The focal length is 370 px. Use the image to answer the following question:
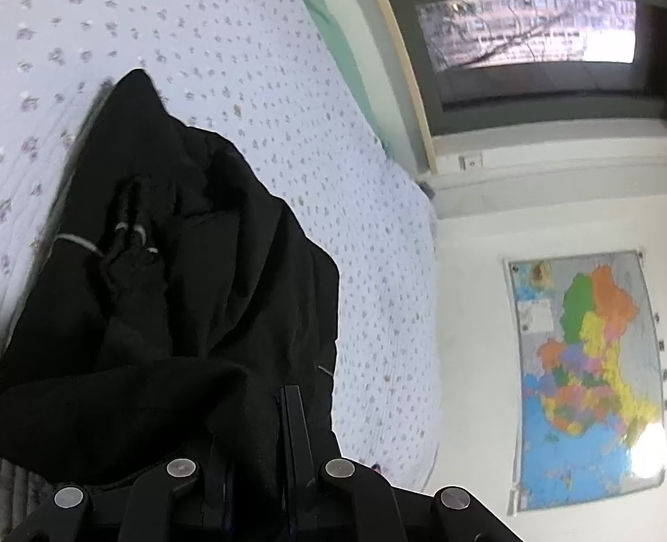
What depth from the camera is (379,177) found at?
1.091m

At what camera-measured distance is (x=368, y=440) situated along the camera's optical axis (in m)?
0.836

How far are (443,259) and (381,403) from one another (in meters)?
0.745

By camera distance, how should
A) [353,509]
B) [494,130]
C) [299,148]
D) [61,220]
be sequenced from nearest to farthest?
[353,509], [61,220], [299,148], [494,130]

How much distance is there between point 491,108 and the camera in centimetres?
118.7

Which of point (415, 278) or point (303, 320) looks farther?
point (415, 278)

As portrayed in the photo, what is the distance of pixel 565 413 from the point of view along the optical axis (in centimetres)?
104.6

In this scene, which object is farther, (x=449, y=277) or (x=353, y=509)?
(x=449, y=277)

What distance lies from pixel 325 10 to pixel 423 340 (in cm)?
93.1

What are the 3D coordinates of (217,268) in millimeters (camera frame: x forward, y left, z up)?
(268, 86, 2)

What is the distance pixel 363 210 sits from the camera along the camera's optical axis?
3.251 ft

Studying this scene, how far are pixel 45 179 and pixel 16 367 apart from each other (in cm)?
12.9

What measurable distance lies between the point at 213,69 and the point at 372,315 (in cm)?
68.6

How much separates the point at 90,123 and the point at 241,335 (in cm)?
21.6

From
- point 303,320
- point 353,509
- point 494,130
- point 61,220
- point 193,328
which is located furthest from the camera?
point 494,130

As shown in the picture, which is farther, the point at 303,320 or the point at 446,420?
the point at 446,420

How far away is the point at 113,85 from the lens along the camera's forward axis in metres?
0.251

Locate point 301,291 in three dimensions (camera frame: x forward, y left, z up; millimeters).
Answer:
(372, 32, -20)

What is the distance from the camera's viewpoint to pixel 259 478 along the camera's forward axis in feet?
0.251

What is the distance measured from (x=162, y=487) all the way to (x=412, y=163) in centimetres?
137.9

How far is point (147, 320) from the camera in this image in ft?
0.713

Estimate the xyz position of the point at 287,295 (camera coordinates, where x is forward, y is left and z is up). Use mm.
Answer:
(335, 41, -23)

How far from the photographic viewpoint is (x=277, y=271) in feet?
1.092
